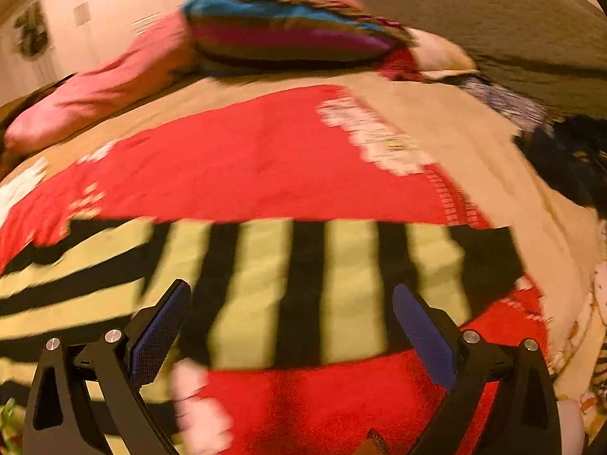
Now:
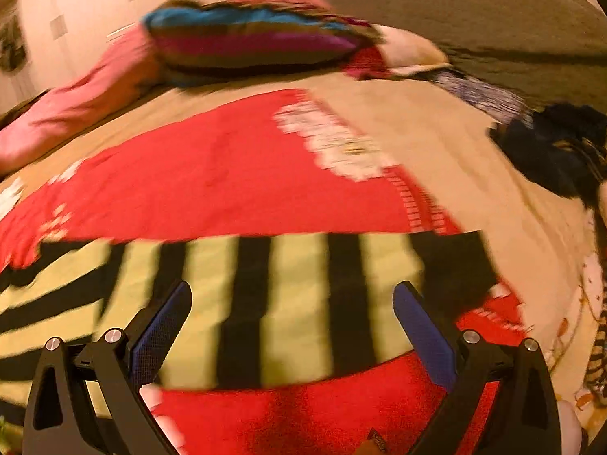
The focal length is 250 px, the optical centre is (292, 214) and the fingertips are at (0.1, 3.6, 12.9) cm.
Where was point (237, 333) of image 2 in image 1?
[295, 312]
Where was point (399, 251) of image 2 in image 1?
[439, 241]
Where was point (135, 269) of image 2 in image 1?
[181, 248]
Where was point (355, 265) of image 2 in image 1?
[403, 251]
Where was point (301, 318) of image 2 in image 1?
[356, 298]
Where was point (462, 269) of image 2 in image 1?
[494, 259]
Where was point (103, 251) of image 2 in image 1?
[144, 230]
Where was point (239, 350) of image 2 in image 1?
[298, 328]
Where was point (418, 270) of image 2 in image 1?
[460, 256]
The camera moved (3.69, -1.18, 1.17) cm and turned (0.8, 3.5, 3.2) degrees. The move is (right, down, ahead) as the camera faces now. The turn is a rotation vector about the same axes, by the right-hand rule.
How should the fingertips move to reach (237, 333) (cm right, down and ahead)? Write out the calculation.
Match in image 1: (295, 312)
Lens distortion: too large to triangulate
Estimated depth ≈ 17.0 cm
Right of the camera ≈ -4.2 cm
Down from the camera ≈ 9.0 cm
Offset = (right, down, depth) - fingertips = (-4.2, 9.0, 17.0) - (0.1, 3.6, 12.9) = (-4.3, 5.4, 4.1) cm
If I closed now, would that point be between the fingertips? no
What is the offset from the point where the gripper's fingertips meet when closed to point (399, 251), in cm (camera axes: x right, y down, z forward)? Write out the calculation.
Match in image 1: (439, 241)
Lens distortion: too large to triangulate
Estimated depth ≈ 21.3 cm
Right of the camera ≈ 9.8 cm
Down from the camera ≈ 3.5 cm
Offset = (right, down, depth) - fingertips = (9.8, 3.5, 21.3) - (0.1, 3.6, 12.9) = (9.7, -0.1, 8.4) cm
If I closed now, would that point be between the fingertips? no
